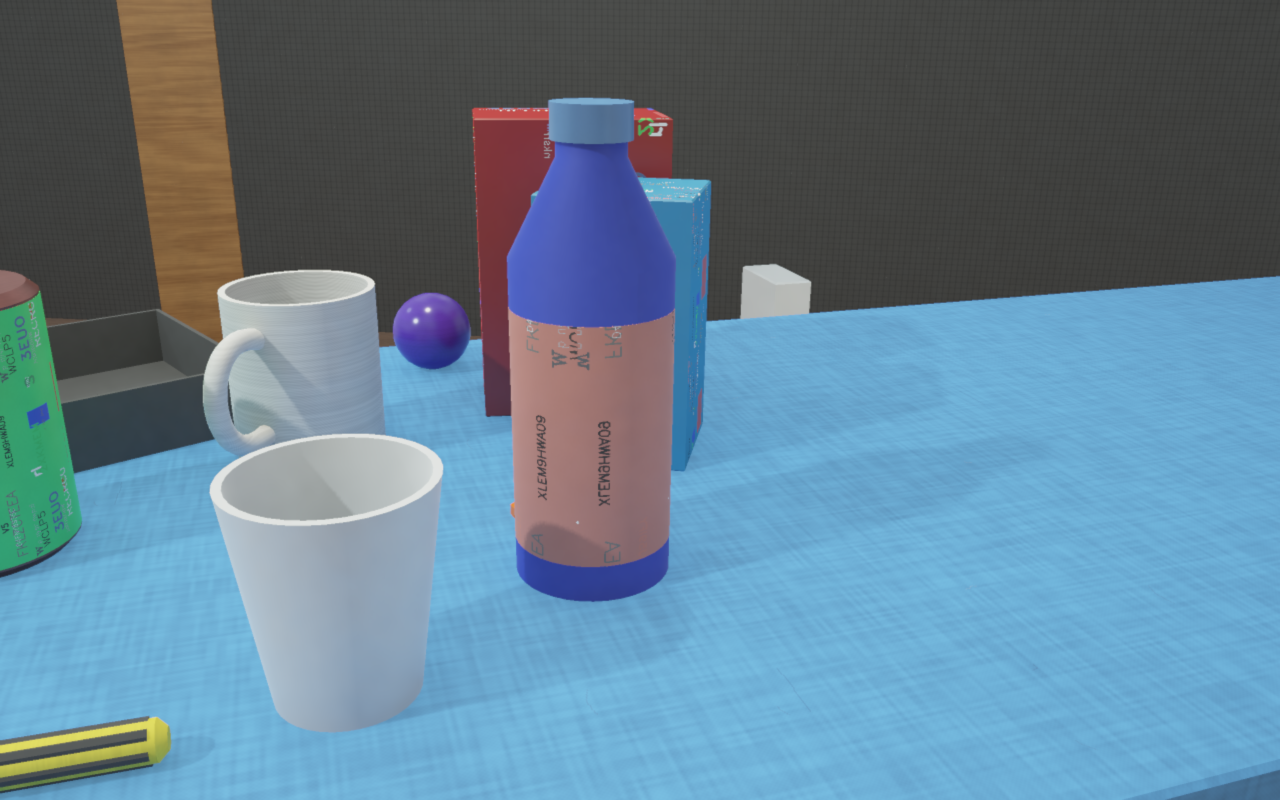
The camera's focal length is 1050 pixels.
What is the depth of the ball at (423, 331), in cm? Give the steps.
Actual size ≈ 4.6 cm
Opposite edges: (393, 331), (469, 331)
Size in pixels = 469 − 393 = 76 px
Distance from the camera = focal length × actual size / size in pixels = 1050 × 4.6 / 76 = 63.6 cm
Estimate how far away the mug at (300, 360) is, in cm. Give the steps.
Actual size ≈ 8.4 cm
Opposite edges: (206, 368), (379, 355)
Size in pixels = √((379 − 206)² + (368 − 355)²) = 173 px
Distance from the camera = focal length × actual size / size in pixels = 1050 × 8.4 / 173 = 51.0 cm
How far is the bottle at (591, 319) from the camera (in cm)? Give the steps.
Actual size ≈ 18.4 cm
Opposite edges: (591, 98), (591, 601)
Size in pixels = 601 − 98 = 503 px
Distance from the camera = focal length × actual size / size in pixels = 1050 × 18.4 / 503 = 38.4 cm
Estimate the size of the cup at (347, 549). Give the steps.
Actual size ≈ 9.4 cm
Opposite edges: (313, 437), (397, 713)
Size in pixels = √((397 − 313)² + (713 − 437)²) = 288 px
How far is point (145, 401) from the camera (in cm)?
52.1
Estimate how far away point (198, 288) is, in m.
1.861
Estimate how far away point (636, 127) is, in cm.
54.5
